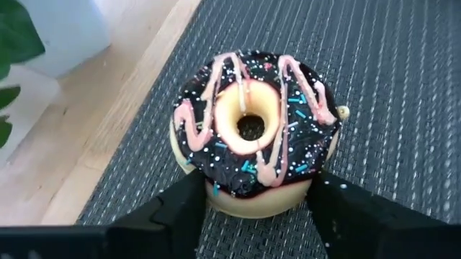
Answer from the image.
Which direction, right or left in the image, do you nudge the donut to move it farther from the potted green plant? Right
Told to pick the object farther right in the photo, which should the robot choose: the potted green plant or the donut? The donut
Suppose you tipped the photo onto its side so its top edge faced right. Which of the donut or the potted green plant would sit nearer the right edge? The potted green plant
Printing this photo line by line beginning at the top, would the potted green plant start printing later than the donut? No
